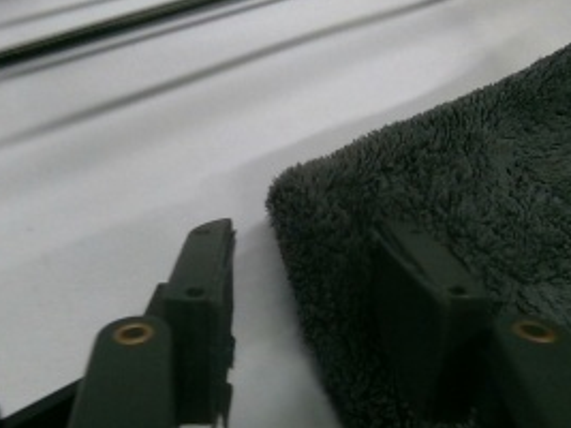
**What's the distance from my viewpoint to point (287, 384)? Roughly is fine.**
about 114 mm

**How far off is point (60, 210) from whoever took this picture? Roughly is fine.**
about 117 mm

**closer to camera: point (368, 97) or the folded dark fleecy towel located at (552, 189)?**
the folded dark fleecy towel located at (552, 189)

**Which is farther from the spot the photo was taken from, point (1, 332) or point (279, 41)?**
point (279, 41)

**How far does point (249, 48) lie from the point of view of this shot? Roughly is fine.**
about 156 mm

